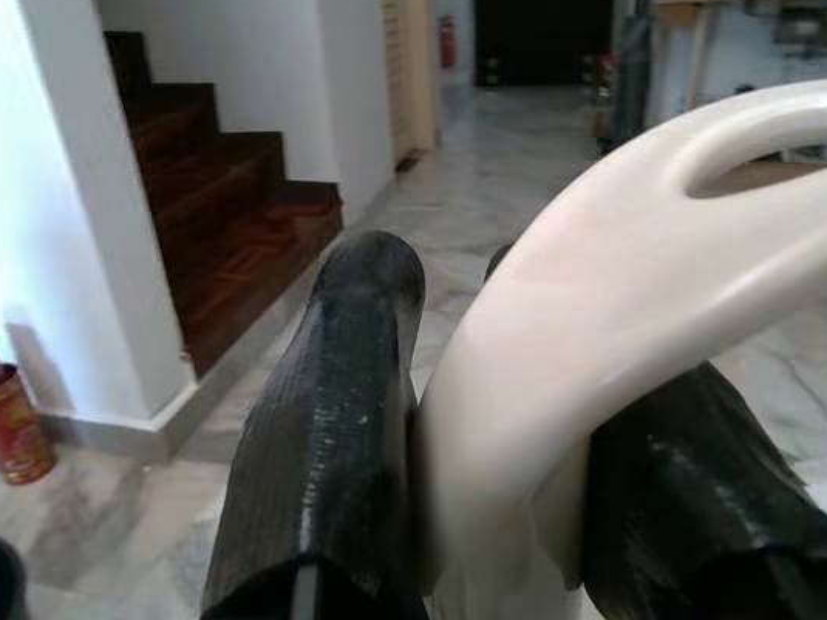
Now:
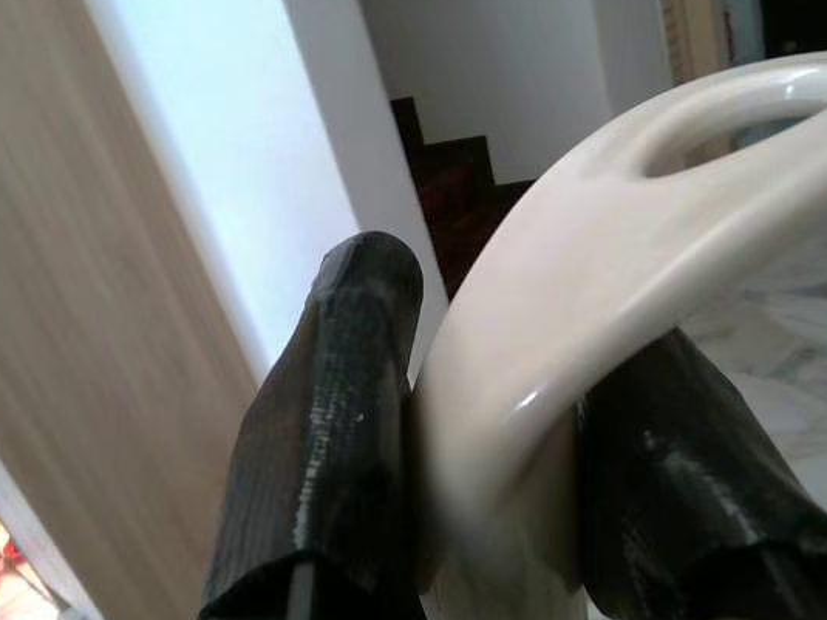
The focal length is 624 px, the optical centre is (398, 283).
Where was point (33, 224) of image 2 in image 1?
out of view
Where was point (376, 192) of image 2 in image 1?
[80, 105]
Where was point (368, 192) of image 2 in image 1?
[71, 103]
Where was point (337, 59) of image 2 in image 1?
out of view
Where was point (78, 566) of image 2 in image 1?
out of view
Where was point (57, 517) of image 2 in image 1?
out of view
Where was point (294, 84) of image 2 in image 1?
out of view
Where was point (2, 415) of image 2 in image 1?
out of view
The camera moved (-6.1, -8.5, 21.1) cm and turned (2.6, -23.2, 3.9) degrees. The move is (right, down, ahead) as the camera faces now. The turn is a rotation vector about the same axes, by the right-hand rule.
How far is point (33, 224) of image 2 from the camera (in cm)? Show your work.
Match in image 1: out of view, so can't triangulate
Depth ≈ 100.6 cm
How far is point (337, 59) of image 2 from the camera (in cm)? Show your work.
Match in image 1: out of view, so can't triangulate
Depth ≈ 91.2 cm
